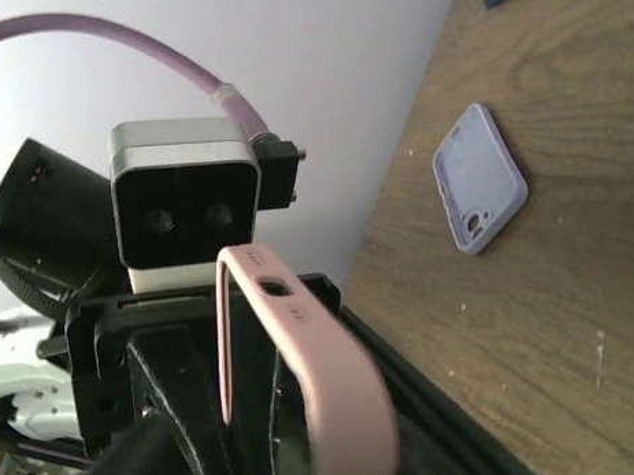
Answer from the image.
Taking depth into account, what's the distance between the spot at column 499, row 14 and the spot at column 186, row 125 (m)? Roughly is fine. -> It's about 0.51 metres.
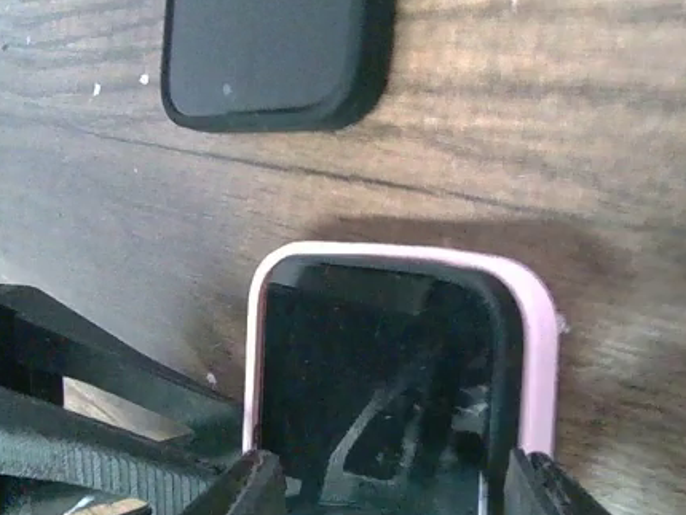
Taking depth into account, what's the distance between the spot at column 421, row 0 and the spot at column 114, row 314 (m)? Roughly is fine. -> It's about 0.15 metres.
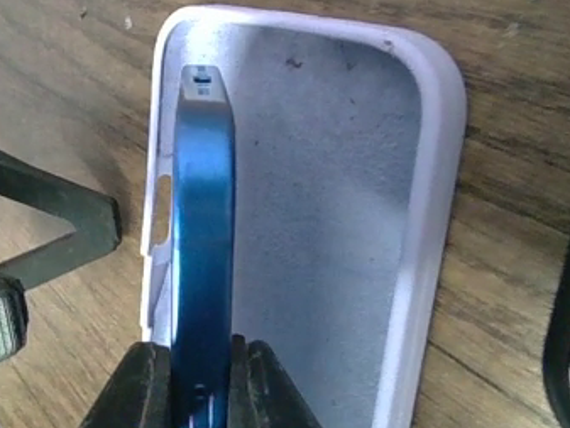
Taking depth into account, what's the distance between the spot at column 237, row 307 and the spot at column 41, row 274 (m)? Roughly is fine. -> It's about 0.07 metres.
